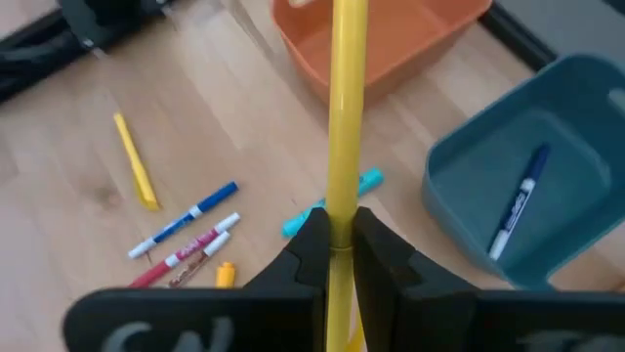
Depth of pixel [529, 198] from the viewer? I'd estimate 31.5 cm.
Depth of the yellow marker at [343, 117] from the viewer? I'd estimate 9.3 cm.
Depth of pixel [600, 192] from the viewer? I'd estimate 30.8 cm.
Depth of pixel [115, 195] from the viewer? I'd estimate 36.0 cm.
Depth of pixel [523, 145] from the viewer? I'd estimate 33.3 cm.
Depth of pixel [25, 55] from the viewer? I'd estimate 39.1 cm.
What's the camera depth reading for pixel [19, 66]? Looks like 39.0 cm.
